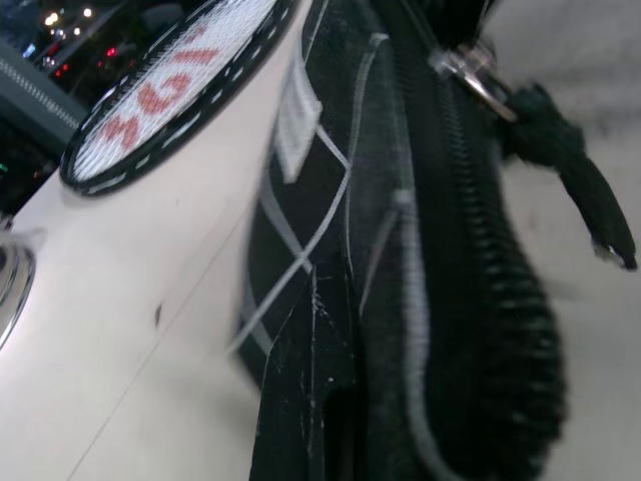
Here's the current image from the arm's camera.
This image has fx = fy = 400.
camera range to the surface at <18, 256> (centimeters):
35
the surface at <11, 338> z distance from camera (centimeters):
31
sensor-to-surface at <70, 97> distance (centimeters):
63
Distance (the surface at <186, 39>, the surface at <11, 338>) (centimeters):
37
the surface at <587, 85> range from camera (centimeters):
16
